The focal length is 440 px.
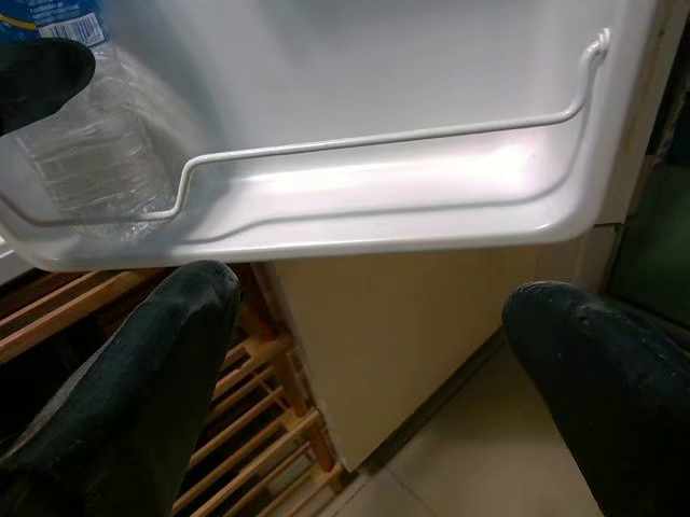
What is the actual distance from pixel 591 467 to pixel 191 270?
0.08 meters

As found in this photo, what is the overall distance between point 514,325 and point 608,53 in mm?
124

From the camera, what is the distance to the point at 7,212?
0.756 feet

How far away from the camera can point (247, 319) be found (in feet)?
1.68

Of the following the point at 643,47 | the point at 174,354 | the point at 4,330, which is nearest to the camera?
the point at 174,354

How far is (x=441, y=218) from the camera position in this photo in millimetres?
211

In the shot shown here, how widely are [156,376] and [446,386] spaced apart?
91.2 cm

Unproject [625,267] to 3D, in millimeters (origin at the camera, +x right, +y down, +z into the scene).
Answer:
(579, 29, 907)

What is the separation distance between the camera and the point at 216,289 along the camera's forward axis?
0.09m

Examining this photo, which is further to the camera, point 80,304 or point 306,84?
point 80,304

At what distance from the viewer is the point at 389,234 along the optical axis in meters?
0.21

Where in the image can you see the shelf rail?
[377, 139]

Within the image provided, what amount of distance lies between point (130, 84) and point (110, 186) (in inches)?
2.27

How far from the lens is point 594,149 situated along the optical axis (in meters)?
0.18

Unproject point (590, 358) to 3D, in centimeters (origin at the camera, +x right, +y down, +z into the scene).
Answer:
(4.0, 1.7, 7.2)

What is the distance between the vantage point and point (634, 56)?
158 mm

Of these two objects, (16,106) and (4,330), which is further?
(4,330)

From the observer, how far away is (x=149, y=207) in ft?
0.83
